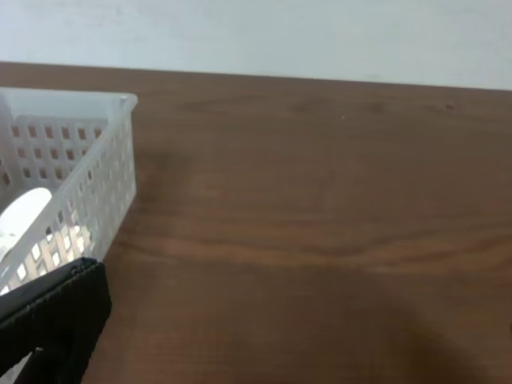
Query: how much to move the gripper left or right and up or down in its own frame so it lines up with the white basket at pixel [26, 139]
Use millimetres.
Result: Left: 233 millimetres / down: 77 millimetres
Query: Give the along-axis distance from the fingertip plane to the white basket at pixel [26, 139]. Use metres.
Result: 0.250 metres
